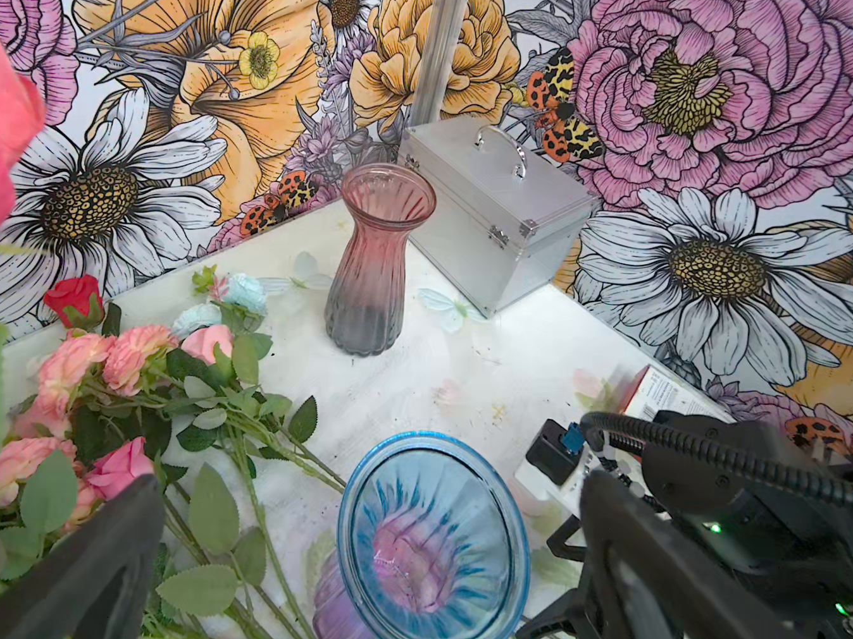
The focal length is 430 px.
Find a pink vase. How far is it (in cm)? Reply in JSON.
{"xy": [388, 195], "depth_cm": 44.4}
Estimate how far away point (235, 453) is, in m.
0.438
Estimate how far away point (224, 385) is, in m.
0.438
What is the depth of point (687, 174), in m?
0.568
